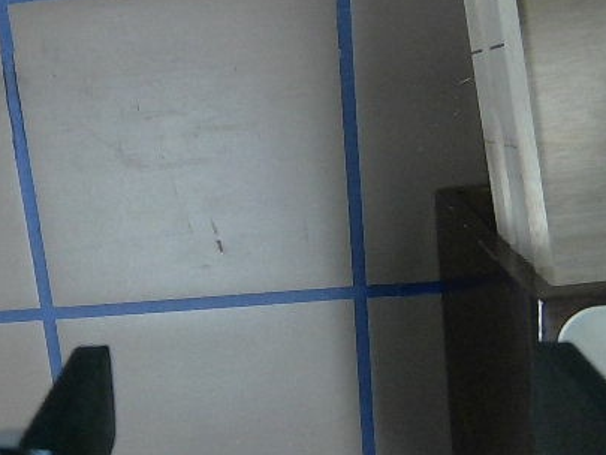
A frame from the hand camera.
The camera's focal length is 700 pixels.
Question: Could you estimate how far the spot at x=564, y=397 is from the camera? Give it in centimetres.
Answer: 13.2 centimetres

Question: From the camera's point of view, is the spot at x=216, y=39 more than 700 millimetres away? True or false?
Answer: false

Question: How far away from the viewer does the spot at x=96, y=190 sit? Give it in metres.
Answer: 0.511 metres

